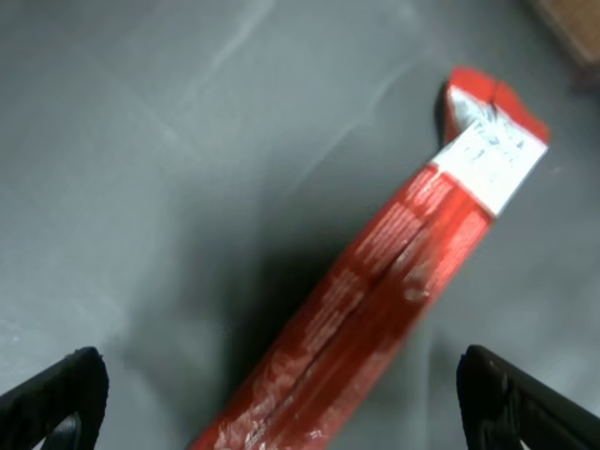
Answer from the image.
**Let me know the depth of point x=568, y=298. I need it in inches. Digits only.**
4.9

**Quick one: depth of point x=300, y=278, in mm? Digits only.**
111

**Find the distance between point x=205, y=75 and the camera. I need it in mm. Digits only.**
100

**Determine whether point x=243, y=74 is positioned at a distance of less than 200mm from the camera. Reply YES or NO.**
YES

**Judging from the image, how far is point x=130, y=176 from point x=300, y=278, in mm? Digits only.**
51

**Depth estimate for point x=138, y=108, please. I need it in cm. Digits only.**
9.8

